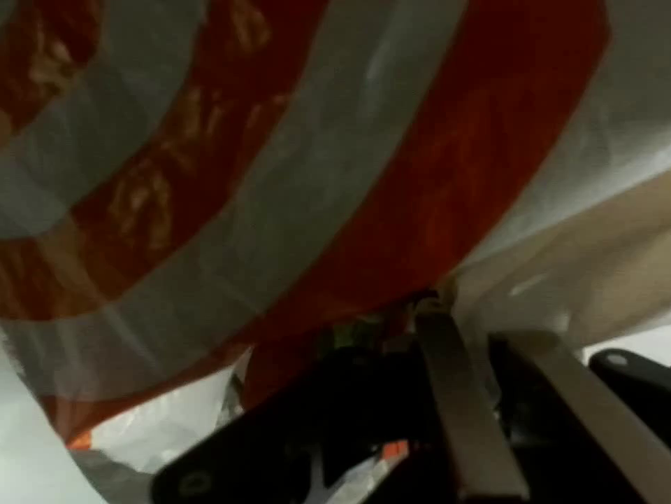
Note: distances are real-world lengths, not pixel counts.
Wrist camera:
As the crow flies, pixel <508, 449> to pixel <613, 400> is 1.2 inches.
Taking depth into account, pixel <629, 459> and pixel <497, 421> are 0.8 inches apart.
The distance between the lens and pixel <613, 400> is 3.8 inches.
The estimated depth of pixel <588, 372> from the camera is 4.2 inches.
